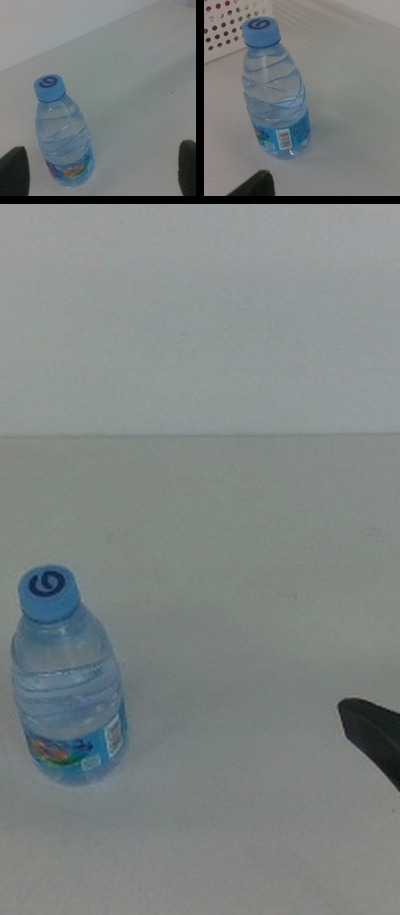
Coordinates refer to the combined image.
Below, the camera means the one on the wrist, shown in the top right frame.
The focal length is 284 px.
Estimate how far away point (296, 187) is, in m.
0.324
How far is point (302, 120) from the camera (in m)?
0.320
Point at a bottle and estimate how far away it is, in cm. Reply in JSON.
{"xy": [276, 94], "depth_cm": 28.2}
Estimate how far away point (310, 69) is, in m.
0.498
